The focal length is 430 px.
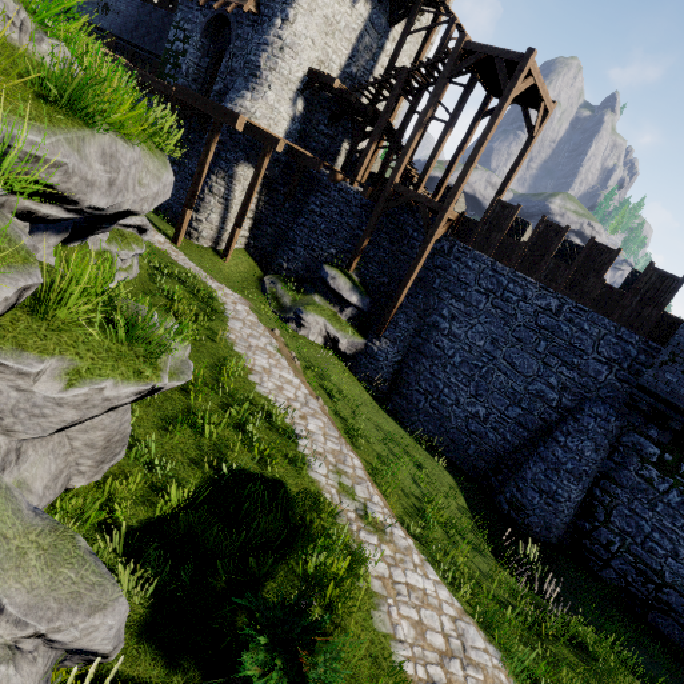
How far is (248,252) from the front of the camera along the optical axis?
22.0 m

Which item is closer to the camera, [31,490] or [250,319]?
[31,490]

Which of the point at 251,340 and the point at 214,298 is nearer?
the point at 251,340

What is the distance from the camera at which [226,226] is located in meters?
20.3

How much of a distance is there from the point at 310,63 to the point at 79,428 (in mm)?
20462

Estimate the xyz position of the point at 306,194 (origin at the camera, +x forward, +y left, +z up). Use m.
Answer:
(21.25, 1.76, 7.38)

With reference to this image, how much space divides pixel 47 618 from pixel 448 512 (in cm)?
1158

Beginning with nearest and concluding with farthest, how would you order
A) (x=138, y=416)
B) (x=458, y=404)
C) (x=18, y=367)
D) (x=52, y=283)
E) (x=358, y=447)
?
(x=18, y=367), (x=52, y=283), (x=138, y=416), (x=358, y=447), (x=458, y=404)

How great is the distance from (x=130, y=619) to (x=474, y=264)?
15936mm

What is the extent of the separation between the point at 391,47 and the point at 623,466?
23274 mm

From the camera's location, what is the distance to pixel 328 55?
2087 centimetres

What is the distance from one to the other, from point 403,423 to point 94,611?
15703mm

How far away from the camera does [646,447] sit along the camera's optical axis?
13.7 m

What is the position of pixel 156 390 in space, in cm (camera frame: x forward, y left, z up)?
(547, 232, -60)

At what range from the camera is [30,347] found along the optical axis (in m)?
4.45

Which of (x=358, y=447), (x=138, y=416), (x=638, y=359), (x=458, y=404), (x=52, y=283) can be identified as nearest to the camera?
(x=52, y=283)

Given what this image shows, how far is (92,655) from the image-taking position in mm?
3703

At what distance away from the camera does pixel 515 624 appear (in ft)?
25.1

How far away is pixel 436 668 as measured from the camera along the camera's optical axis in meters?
6.00

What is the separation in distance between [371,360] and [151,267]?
9.29 metres

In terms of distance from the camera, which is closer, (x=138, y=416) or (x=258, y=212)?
(x=138, y=416)

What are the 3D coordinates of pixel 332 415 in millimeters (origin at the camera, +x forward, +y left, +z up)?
(12850, 259, -2195)

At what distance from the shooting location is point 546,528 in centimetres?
1425
